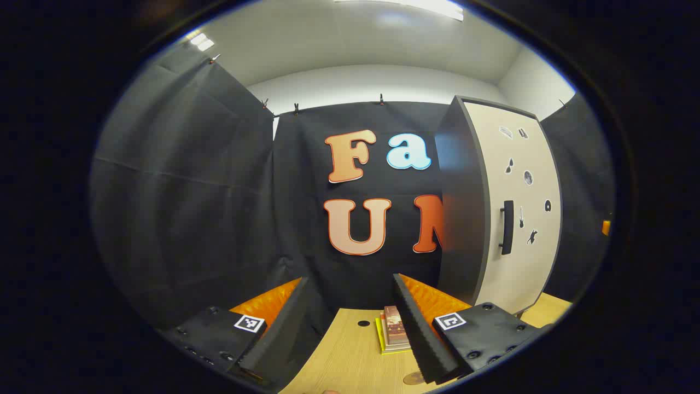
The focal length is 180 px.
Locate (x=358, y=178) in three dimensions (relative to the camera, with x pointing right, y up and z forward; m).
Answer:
(0.053, 0.123, 0.934)

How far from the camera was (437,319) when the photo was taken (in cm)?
6.5

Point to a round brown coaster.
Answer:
(413, 378)

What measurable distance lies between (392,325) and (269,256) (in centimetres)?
69.2

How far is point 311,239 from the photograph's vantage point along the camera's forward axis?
3.147ft

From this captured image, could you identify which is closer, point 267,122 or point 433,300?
point 433,300

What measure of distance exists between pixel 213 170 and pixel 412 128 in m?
1.053

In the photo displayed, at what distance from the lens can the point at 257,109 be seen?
79.9 cm

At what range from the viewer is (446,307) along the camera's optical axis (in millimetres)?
78

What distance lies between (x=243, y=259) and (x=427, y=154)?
3.604 ft

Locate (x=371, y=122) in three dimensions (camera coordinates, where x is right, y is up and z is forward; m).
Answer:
(0.141, 0.530, 0.970)

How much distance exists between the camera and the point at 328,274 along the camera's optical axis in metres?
0.926

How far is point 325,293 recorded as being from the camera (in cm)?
93.3

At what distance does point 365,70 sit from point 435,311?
2198 mm

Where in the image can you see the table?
(350,349)

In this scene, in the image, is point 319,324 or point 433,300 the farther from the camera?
point 319,324

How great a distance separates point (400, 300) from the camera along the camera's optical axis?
11.1 centimetres

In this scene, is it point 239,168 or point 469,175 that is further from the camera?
point 239,168

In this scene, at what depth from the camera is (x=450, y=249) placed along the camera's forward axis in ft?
1.915

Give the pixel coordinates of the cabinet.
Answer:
(514, 213)
